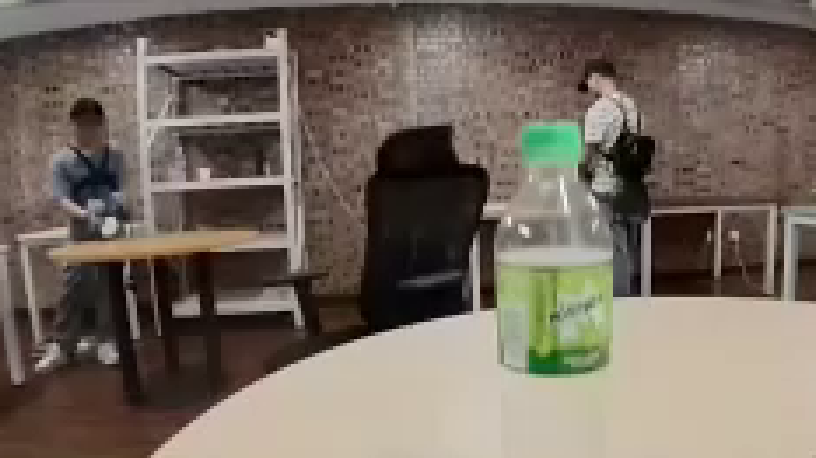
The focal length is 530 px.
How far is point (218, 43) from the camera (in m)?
3.951
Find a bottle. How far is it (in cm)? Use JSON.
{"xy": [558, 256], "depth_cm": 24.2}
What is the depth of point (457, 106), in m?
4.283
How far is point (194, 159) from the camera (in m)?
3.549
